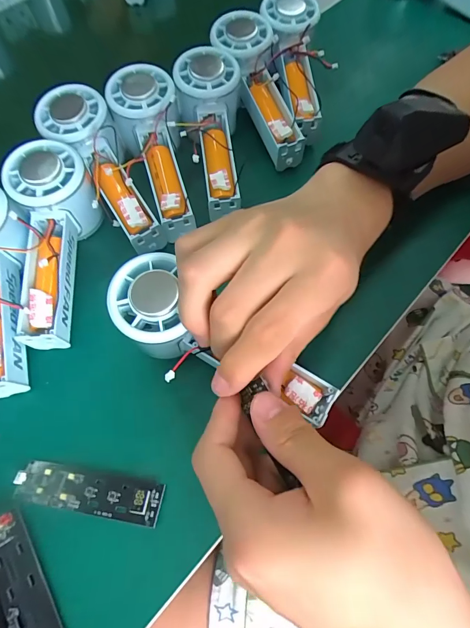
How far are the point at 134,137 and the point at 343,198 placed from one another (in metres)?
0.196

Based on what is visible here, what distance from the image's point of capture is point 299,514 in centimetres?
13.3

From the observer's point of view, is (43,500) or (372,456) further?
(372,456)

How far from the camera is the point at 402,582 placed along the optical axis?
0.400ft

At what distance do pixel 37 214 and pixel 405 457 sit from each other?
1.241 feet

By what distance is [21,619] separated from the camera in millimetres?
191

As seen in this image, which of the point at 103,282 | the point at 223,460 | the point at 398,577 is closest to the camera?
the point at 398,577

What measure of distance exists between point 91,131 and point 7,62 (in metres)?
0.393

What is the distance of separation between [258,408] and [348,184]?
15.3 cm

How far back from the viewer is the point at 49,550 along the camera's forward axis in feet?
0.673

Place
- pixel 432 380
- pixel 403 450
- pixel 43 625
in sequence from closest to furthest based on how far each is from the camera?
pixel 43 625 < pixel 403 450 < pixel 432 380

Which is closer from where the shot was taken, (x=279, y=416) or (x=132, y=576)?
(x=279, y=416)

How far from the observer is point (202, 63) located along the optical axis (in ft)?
0.988

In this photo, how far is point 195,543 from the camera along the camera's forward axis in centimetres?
20.6

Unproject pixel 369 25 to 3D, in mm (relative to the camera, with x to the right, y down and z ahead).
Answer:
(171, -368, 451)

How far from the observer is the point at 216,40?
316mm

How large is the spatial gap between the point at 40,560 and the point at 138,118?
314 mm

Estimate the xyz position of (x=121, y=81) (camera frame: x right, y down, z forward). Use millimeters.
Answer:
(-94, -193, 294)

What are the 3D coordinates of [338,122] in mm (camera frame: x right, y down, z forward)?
(143, -266, 491)

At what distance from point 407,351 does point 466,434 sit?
0.110 metres

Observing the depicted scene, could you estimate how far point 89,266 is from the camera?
0.965 feet

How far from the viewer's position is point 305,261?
16.9 centimetres

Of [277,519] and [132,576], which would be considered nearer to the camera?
[277,519]
